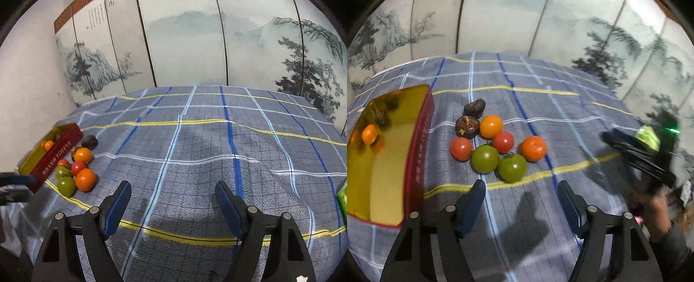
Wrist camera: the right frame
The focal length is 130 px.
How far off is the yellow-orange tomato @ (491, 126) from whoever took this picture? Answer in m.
0.19

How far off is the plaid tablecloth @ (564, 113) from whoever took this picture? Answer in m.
0.30

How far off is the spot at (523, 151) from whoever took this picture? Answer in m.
0.19

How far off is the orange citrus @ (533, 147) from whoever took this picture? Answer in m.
0.18

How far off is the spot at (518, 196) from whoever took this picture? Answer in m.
0.17

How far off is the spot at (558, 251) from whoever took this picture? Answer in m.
0.13

